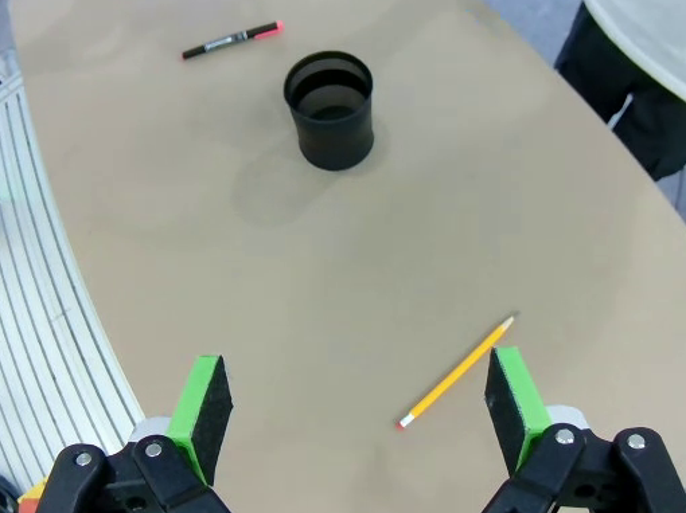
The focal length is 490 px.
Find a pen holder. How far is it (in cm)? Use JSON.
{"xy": [330, 85], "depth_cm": 49.2}
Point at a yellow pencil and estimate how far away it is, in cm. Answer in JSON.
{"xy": [413, 414], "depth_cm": 42.2}
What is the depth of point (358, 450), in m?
0.42
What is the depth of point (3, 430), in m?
0.55
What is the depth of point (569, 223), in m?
0.48
